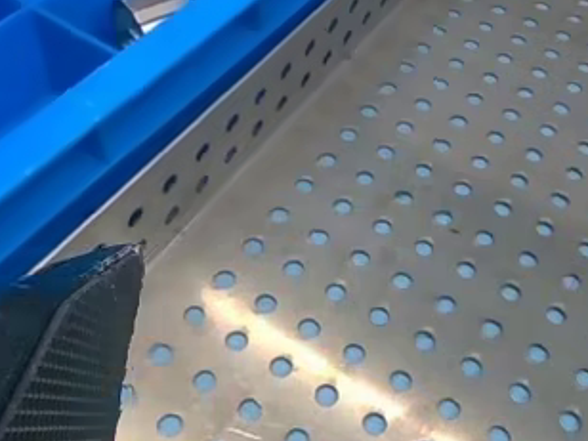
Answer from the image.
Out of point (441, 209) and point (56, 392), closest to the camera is point (56, 392).
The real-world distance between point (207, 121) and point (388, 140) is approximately 8.1 cm.
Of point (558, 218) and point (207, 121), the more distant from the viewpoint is point (558, 218).
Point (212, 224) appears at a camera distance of 25.0 cm.
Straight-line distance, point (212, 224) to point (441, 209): 7.9 cm.
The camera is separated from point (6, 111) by 26.1 cm.
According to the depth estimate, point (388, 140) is 27.9 cm from the camera.
